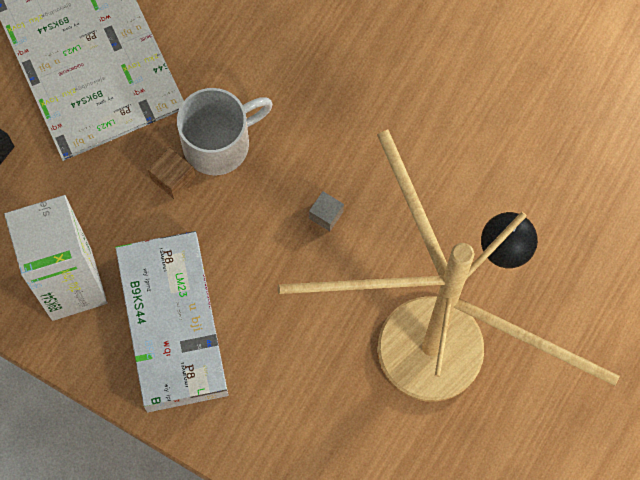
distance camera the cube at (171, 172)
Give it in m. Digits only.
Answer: 1.74
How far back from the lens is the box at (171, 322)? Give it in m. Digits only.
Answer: 1.68
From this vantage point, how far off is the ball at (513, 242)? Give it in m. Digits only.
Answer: 1.48
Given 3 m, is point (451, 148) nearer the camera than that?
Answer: yes
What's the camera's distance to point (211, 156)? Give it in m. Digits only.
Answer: 1.71
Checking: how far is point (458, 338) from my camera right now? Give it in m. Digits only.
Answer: 1.70
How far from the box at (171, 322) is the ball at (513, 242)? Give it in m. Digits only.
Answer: 0.42
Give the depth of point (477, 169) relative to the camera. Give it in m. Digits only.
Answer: 1.78
